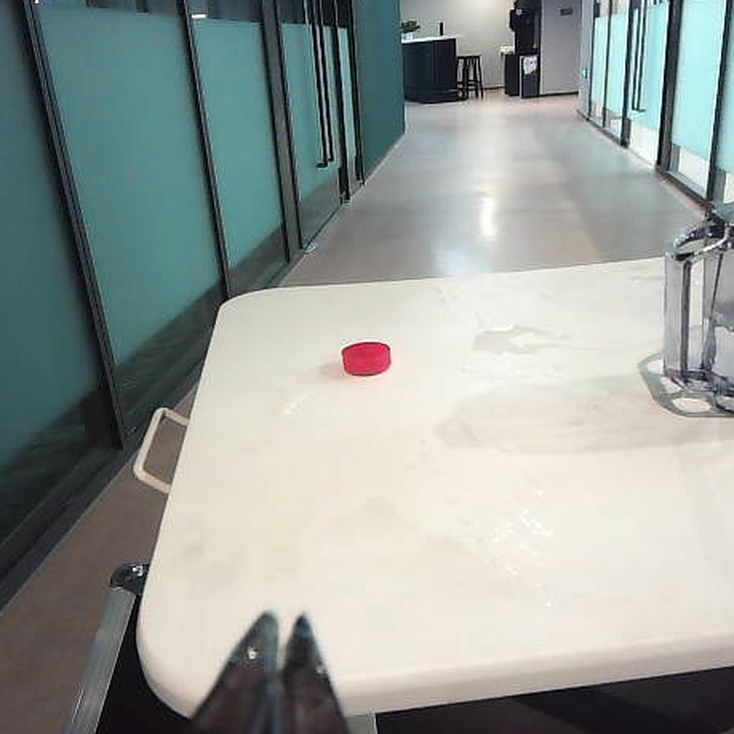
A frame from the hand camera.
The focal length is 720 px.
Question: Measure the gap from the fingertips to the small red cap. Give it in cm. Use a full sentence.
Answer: The Euclidean distance from the gripper fingertips to the small red cap is 38.4 cm.

